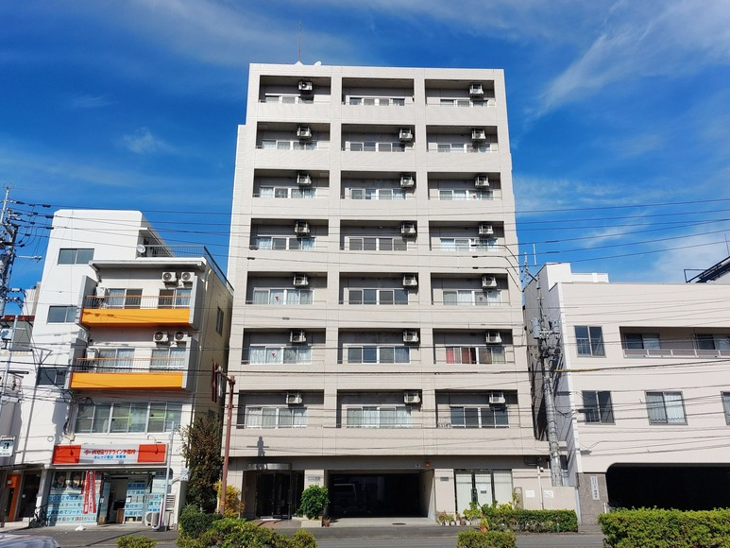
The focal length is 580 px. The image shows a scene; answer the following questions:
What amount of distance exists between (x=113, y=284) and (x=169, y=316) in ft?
16.2

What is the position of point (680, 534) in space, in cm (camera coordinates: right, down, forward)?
(812, 669, 1507)

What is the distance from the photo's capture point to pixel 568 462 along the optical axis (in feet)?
111

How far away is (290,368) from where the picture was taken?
35.8m

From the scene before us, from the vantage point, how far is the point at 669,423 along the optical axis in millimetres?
33594

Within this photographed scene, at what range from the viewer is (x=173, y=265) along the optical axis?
37.0 m

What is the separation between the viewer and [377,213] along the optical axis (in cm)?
3942

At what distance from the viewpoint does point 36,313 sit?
120ft

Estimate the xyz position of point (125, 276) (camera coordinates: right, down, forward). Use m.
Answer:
(-15.38, 0.13, 37.29)

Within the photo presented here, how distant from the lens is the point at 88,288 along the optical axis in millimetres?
35688

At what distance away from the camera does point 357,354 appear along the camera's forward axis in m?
36.8

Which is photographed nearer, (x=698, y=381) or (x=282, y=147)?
(x=698, y=381)

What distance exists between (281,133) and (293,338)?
604 inches

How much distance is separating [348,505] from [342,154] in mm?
24058

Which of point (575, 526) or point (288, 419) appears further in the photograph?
point (288, 419)

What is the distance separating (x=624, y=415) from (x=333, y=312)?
1815 cm

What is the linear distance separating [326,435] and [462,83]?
88.0ft

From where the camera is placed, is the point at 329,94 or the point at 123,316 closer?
the point at 123,316

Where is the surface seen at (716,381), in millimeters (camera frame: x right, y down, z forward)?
(20716, 6304, 34313)

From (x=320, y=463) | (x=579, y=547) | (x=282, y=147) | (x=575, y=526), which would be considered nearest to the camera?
(x=579, y=547)

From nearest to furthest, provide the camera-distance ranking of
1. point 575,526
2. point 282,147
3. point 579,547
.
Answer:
point 579,547 → point 575,526 → point 282,147

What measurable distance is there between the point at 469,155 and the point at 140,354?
25.4m

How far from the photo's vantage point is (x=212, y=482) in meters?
30.8
